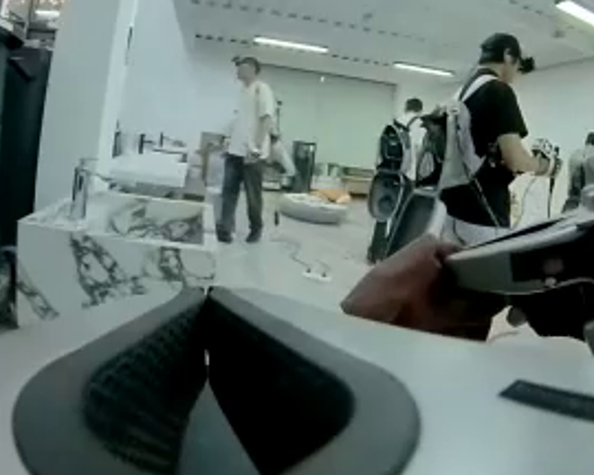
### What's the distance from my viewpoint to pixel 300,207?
~471.1 centimeters

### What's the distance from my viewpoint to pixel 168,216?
~107.9 centimeters

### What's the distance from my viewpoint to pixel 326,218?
~467.5 centimeters

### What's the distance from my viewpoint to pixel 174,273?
~70.9 centimeters

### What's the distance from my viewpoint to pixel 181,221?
~109.3 centimeters

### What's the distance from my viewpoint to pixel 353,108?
~542.2 centimeters

